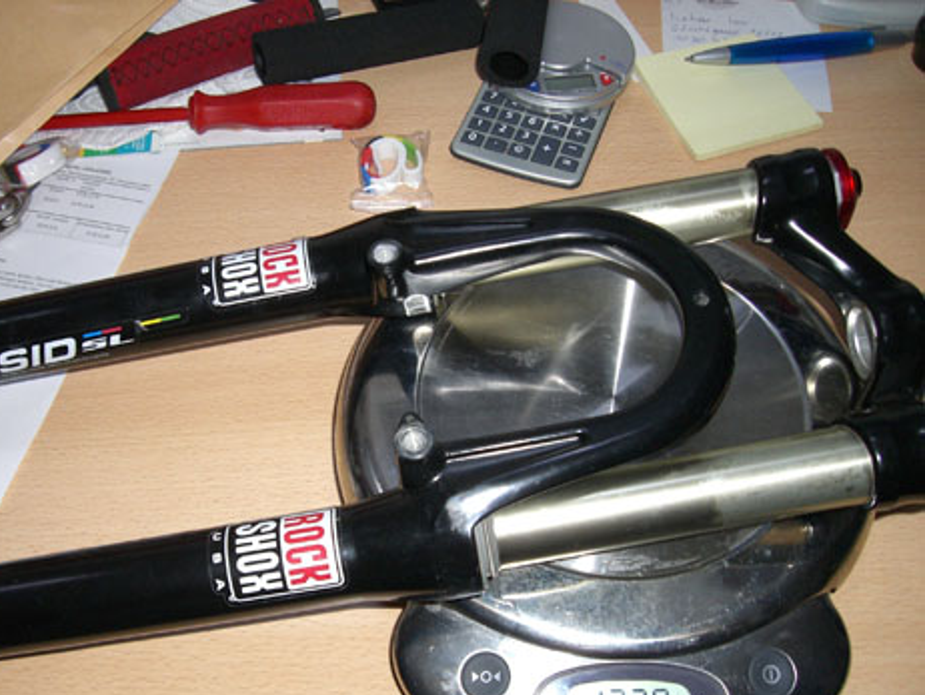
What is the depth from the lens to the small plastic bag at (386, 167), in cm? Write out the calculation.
Edge pixels: (350, 200), (432, 200)
Real span across the line of sight ≈ 4.3 cm
Apparent span = 432 - 350 = 82 px
Focal length ≈ 1170 px
Depth = focal length × real span / apparent span = 1170 × 4.3 / 82 = 61.4 cm
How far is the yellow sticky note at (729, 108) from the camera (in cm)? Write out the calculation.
Edge pixels: (637, 63), (822, 124)
Real span across the line of sight ≈ 10.7 cm
Apparent span = √((822 - 637)² + (124 - 63)²) = 195 px
Depth = focal length × real span / apparent span = 1170 × 10.7 / 195 = 64.2 cm
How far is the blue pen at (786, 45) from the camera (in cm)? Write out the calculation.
Edge pixels: (687, 59), (913, 37)
Real span across the line of sight ≈ 12.6 cm
Apparent span = √((913 - 687)² + (59 - 37)²) = 227 px
Depth = focal length × real span / apparent span = 1170 × 12.6 / 227 = 64.9 cm
